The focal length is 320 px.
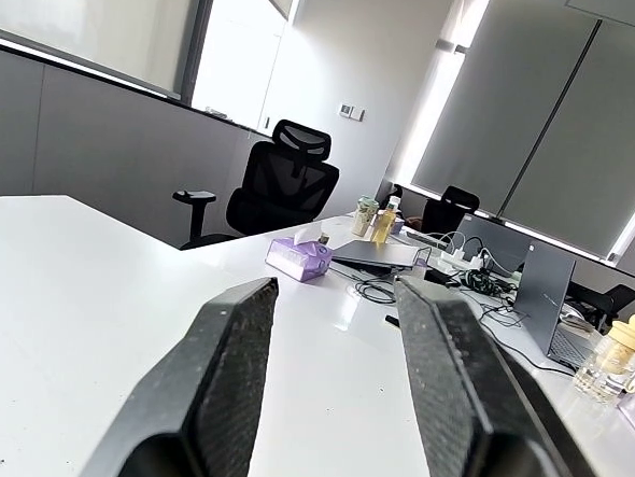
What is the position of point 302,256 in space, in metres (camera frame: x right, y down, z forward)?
(-0.029, 0.037, 0.654)

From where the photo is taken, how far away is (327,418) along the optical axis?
33.6 cm

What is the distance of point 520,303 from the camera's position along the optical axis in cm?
96.1

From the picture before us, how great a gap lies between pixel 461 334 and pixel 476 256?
148.1cm

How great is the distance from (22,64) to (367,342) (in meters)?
1.287

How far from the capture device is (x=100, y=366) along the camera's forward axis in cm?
30.5

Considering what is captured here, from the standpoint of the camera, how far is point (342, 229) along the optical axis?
4.236 ft

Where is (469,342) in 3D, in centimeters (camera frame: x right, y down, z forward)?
(2.9, 2.0, 6.1)

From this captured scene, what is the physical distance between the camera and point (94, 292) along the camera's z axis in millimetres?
406

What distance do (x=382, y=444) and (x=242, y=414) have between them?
0.326m

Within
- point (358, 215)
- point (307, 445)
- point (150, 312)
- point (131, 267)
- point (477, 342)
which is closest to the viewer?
point (477, 342)

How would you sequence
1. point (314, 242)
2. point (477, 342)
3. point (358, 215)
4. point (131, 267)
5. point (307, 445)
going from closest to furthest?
point (477, 342)
point (307, 445)
point (131, 267)
point (314, 242)
point (358, 215)

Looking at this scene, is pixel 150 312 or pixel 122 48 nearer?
pixel 150 312

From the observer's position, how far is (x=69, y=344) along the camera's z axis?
31.9 centimetres

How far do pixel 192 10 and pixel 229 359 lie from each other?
79.91 inches

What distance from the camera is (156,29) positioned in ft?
5.061

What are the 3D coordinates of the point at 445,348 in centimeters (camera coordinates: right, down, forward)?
(2.5, 2.1, 6.1)

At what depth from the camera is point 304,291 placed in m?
0.621

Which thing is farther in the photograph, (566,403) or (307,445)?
(566,403)

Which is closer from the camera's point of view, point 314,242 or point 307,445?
point 307,445

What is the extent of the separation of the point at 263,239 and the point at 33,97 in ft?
2.999

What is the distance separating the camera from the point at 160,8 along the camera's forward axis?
4.984ft

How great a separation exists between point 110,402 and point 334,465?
0.204 m
